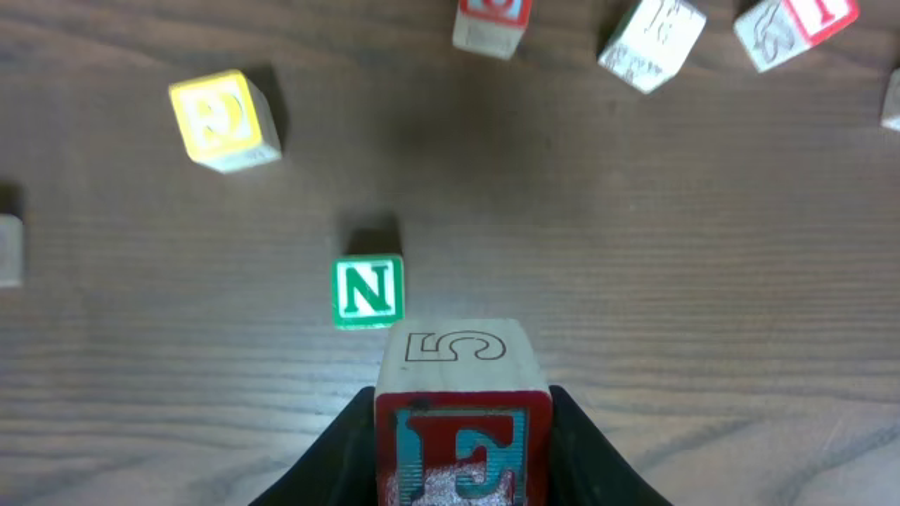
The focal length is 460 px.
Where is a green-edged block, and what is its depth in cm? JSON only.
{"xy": [367, 276], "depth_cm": 18.9}
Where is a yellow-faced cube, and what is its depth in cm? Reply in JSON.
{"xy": [222, 114], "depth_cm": 18.3}
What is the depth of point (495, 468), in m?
0.07
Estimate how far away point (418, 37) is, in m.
0.22
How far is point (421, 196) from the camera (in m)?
0.22
